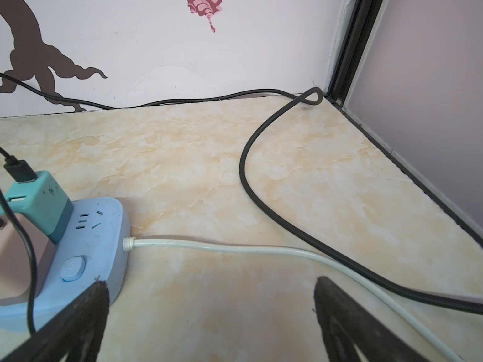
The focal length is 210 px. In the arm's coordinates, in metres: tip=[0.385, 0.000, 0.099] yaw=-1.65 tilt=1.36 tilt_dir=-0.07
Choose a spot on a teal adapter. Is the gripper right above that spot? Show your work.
Teal adapter: pixel (38, 199)
Going straight down, the gripper lands at: (219, 351)
Offset right in the picture ≈ -0.135 m
Offset up in the picture ≈ 0.072 m
Picture right, in the arm's axes = (cos(yaw), sin(yaw)) = (cos(-1.65), sin(-1.65)) = (-0.079, -0.997)
Picture up, in the arm's axes = (-sin(yaw), cos(yaw)) = (0.997, -0.079)
Move = offset right × picture right + offset up × picture up = -0.135 × (-0.079, -0.997) + 0.072 × (0.997, -0.079) = (0.082, 0.129) m
Target = tip + move = (0.385, 0.000) + (0.082, 0.129) = (0.467, 0.129) m
Length of the move = √(0.082² + 0.129²) = 0.153 m
Lined up (within 0.02 m)? 0.153 ≥ 0.02, so no
